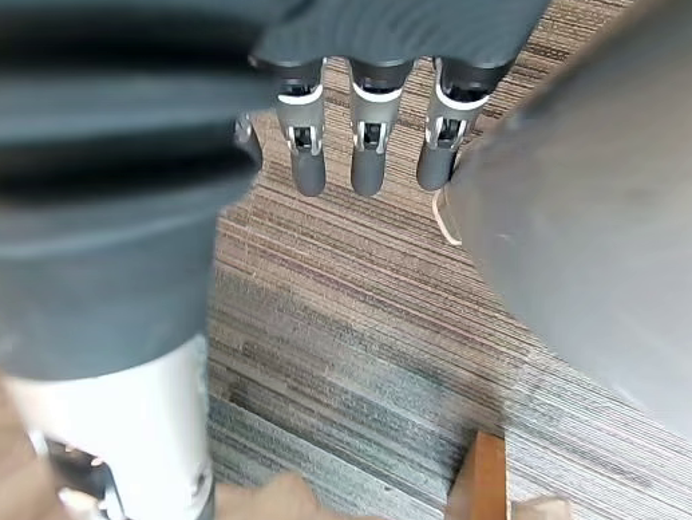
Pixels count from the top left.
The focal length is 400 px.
what is distance between point 431,456 and the floor at pixel 367,308
(Unit: centimeters) A rough figure will do. Number only.
=> 25
how far away is the floor at pixel 367,308 from the camera in this shot
(Unit: centimeters) A rough figure will do. Number only.
=> 60
Check: point 248,377 nearer than 100 centimetres to camera?
=> yes
Depth to point 600,51, please. (Unit: centimeters) A rough figure will do. Number only.
=> 10
Estimate the distance from the camera to point 391,373. (Unit: centimeters) A rough figure will do. Number only.
=> 60
What's the depth of point 371,489 in this frame? (Unit: centimeters) A rough figure will do. Number only.
=> 64
